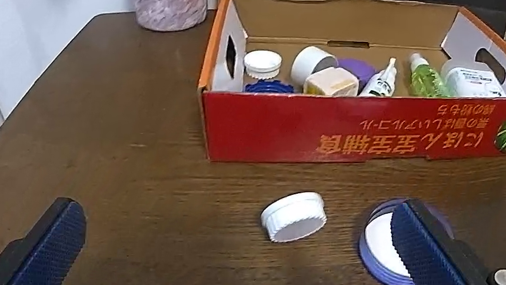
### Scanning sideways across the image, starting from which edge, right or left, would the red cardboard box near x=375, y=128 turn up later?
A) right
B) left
B)

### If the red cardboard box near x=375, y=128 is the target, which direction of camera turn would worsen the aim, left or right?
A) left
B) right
A)

